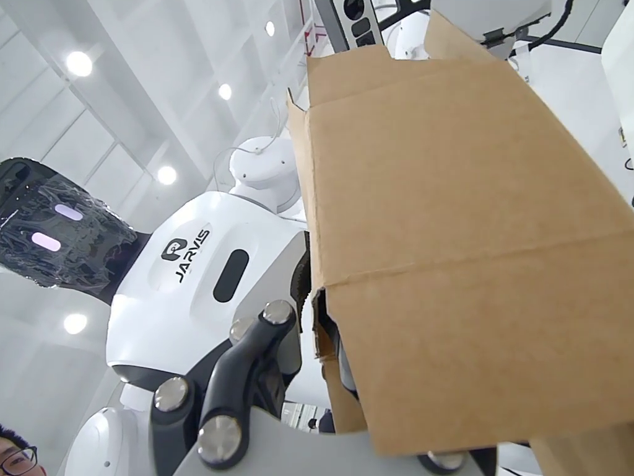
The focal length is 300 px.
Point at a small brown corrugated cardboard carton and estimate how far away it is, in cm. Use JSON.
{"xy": [501, 297], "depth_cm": 6.2}
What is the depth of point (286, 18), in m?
5.177
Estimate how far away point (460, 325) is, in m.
0.062
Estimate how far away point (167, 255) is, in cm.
35.1
